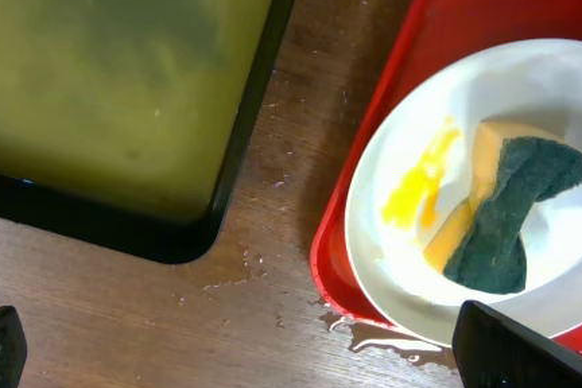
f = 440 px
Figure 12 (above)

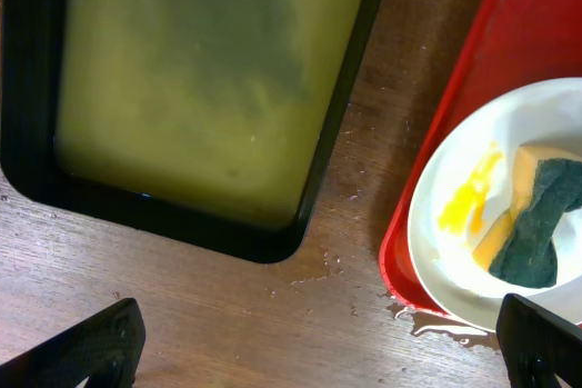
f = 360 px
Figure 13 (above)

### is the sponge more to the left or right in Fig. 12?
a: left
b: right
b: right

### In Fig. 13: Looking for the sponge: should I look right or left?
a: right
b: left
a: right

